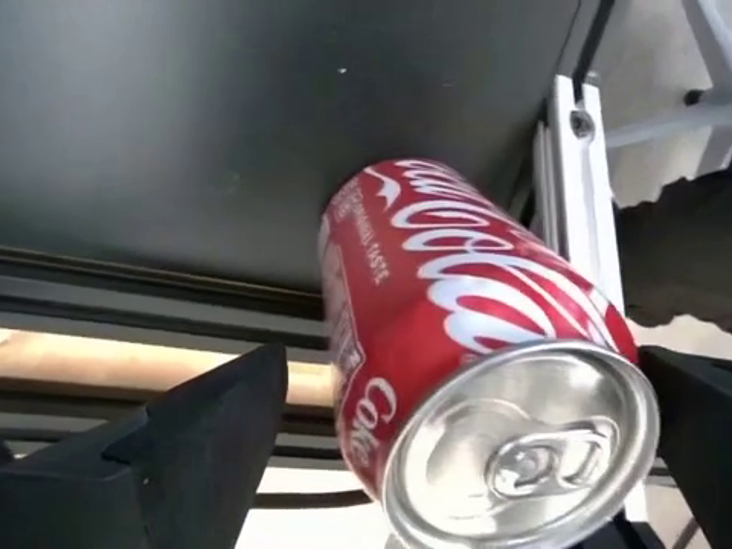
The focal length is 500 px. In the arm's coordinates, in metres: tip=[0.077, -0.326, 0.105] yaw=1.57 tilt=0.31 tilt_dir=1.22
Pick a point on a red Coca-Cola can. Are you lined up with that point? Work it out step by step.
Red Coca-Cola can: at (473, 398)
Where the gripper would land: (461, 365)
Gap right in the picture ≈ -0.007 m (measured in the arm's xy plane; from this camera angle, the point appears right of the landing spot)
Gap up in the picture ≈ 0.012 m (measured in the arm's xy plane; from this camera angle, the point appears below the landing spot)
Picture right, in the arm's axes = (cos(yaw), sin(yaw)) = (cos(1.57), sin(1.57)) = (0.001, 1.000)
Picture up, in the arm's axes = (-sin(yaw), cos(yaw)) = (-1.000, 0.001)
Move = gap right * picture right + gap up * picture up = -0.007 * (0.001, 1.000) + 0.012 * (-1.000, 0.001) = (-0.012, -0.007) m
New position = tip + move = (0.077, -0.326) + (-0.012, -0.007) = (0.065, -0.333) m
Distance to move = sqrt((-0.012)^2 + (-0.007)^2) = 0.014 m
Lined up (within 0.02 m)? 0.014 < 0.02, so yes
